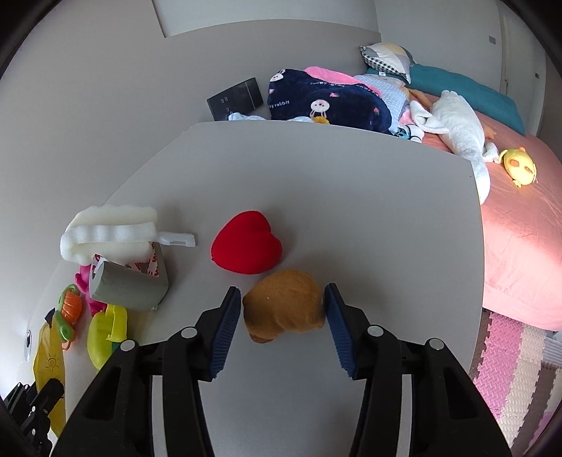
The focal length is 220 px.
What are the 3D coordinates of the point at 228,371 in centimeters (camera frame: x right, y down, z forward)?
(-3.1, 8.0, 10.8)

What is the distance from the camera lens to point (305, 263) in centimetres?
14.4

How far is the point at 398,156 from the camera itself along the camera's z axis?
7.71 inches

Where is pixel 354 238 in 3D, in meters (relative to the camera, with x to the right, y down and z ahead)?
(0.052, 0.001, 0.149)

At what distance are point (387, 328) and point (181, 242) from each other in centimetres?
16.2

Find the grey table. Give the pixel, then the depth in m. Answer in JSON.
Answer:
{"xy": [316, 176], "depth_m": 0.197}

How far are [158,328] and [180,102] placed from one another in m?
0.414

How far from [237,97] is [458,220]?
1.702ft

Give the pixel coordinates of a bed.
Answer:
(520, 229)

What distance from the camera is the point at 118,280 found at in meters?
0.101

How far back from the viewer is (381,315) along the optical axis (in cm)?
11.2

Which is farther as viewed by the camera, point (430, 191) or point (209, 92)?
point (209, 92)

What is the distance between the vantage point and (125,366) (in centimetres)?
5.1

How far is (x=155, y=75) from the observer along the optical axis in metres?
0.264

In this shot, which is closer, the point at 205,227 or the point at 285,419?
the point at 285,419

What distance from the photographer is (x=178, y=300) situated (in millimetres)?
144

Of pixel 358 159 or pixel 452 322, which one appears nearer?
pixel 452 322

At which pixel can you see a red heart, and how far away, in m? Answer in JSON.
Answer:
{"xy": [246, 243], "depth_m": 0.137}

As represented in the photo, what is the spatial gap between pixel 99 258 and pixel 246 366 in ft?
0.392

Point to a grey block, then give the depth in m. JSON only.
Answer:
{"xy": [130, 288], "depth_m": 0.109}

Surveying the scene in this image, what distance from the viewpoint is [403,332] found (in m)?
0.103
